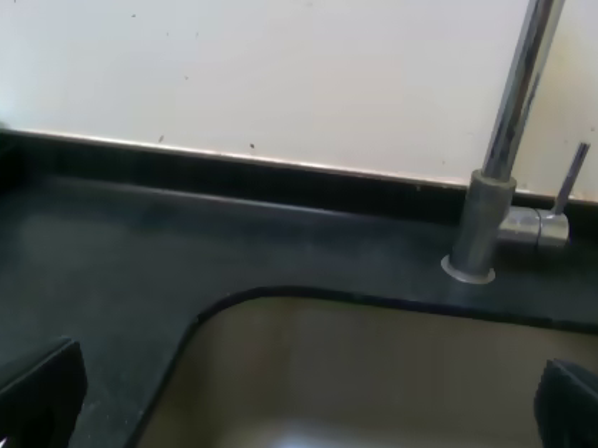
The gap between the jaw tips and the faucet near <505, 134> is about 14 in.
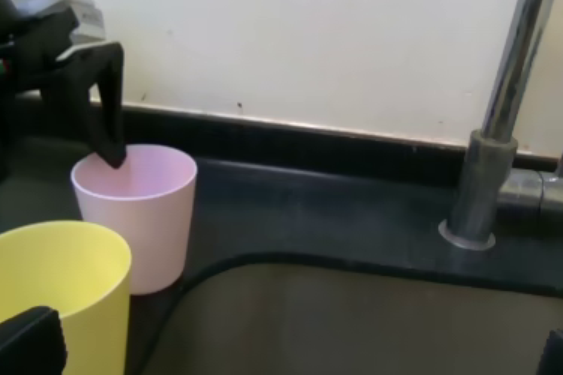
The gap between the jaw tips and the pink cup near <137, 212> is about 9 in.
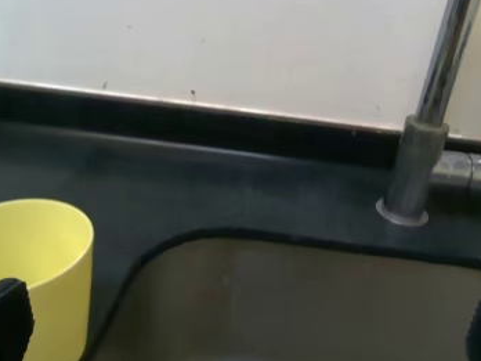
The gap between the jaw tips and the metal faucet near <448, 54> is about 14 in.
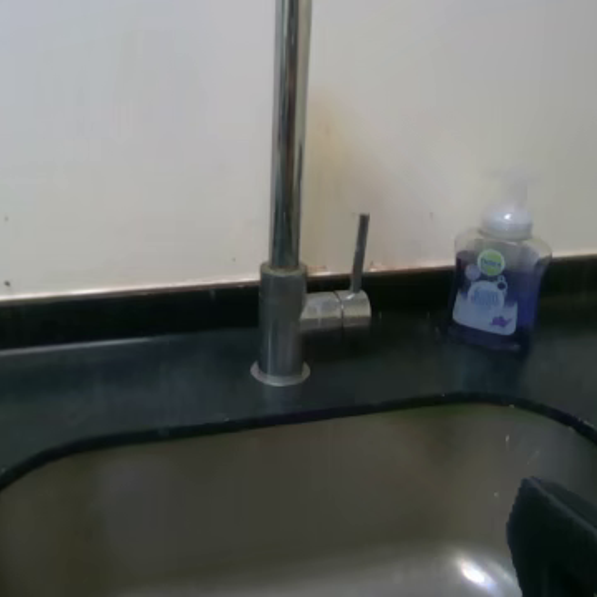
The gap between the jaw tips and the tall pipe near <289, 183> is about 13 in.
